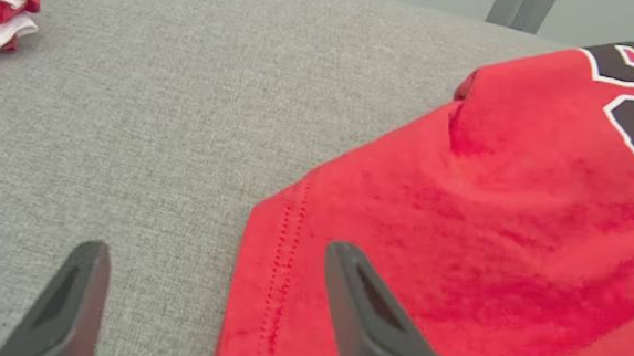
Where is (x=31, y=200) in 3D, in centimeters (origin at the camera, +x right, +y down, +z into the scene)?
(-9.7, 0.7, 17.2)

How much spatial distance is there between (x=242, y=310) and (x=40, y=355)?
0.090 metres

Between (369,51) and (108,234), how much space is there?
0.189 m

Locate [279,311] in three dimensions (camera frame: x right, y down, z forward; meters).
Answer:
(-0.011, 0.040, 0.161)

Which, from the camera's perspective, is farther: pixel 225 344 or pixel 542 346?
pixel 542 346

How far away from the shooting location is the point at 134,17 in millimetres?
280

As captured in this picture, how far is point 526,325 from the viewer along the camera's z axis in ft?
0.597

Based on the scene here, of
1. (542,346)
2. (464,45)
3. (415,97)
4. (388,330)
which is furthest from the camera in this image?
(464,45)

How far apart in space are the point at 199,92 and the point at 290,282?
11.1cm

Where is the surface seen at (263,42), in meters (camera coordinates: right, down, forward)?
(-0.028, -0.071, 0.292)

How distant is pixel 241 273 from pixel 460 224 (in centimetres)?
7.2

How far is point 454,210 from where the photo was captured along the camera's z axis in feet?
0.614

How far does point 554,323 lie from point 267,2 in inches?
9.23

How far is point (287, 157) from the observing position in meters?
0.224

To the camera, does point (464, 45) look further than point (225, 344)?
Yes

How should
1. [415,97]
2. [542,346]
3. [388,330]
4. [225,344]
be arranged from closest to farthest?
[388,330]
[225,344]
[542,346]
[415,97]

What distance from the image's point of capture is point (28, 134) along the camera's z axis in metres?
0.194

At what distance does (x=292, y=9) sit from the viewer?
0.333 m

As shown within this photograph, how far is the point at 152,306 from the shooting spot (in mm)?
157

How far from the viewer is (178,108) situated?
9.03 inches

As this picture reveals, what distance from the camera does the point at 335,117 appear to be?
0.253 meters

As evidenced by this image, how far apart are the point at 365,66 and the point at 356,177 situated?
11.8cm

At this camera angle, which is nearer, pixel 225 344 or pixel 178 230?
pixel 225 344
